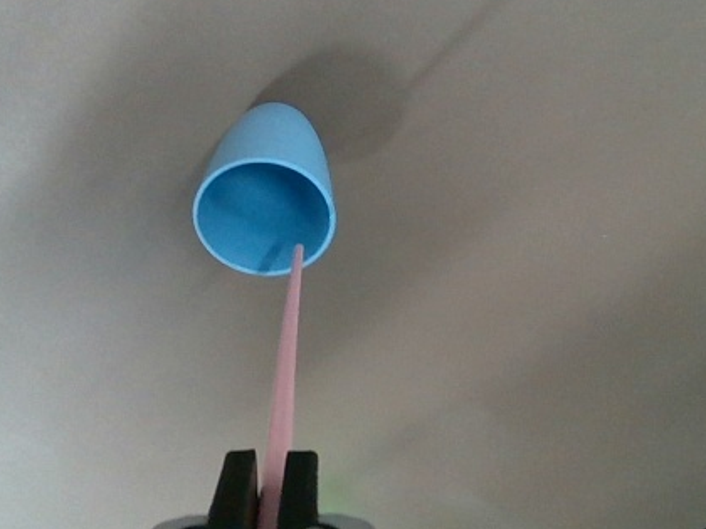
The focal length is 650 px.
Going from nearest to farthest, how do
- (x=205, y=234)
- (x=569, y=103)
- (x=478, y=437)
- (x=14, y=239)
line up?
(x=205, y=234)
(x=569, y=103)
(x=14, y=239)
(x=478, y=437)

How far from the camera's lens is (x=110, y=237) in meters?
0.474

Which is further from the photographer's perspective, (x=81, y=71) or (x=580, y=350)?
(x=580, y=350)

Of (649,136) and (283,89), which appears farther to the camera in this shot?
(649,136)

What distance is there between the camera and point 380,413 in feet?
1.993

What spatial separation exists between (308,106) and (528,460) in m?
0.434

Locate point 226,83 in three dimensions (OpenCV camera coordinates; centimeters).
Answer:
(-8.1, -11.6, 40.9)

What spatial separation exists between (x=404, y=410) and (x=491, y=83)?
1.033ft

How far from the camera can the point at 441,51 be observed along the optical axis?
0.406 m

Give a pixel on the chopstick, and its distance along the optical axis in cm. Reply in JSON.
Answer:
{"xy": [286, 363], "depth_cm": 20.7}

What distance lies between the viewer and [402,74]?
16.31 inches

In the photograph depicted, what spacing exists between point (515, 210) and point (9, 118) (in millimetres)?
357

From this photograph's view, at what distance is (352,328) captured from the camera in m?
0.541

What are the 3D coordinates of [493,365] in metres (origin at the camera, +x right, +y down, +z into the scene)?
(0.122, 0.088, 0.578)

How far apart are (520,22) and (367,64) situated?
96 millimetres

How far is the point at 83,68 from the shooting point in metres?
0.397

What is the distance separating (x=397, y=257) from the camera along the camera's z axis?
0.500 metres

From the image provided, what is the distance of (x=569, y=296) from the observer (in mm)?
534
